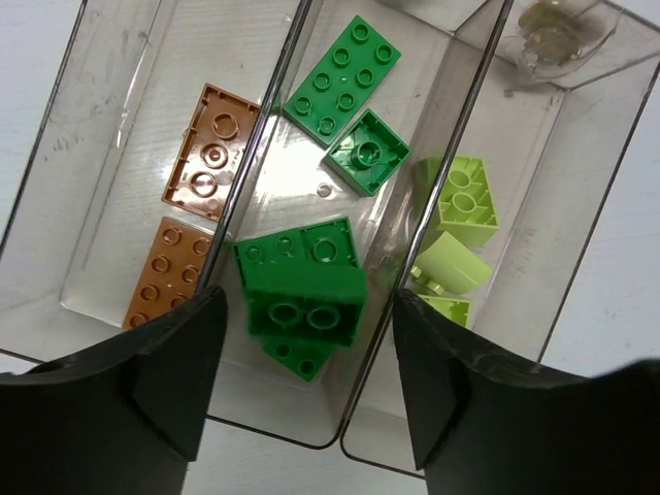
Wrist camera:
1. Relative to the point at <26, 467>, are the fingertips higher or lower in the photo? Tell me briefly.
The fingertips are higher in the photo.
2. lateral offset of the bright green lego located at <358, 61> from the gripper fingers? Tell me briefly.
Probably 0.023 m right.
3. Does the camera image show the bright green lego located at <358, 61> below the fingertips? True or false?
False.
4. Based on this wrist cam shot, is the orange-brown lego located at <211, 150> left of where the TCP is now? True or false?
true
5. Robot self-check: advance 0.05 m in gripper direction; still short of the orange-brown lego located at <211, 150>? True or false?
true
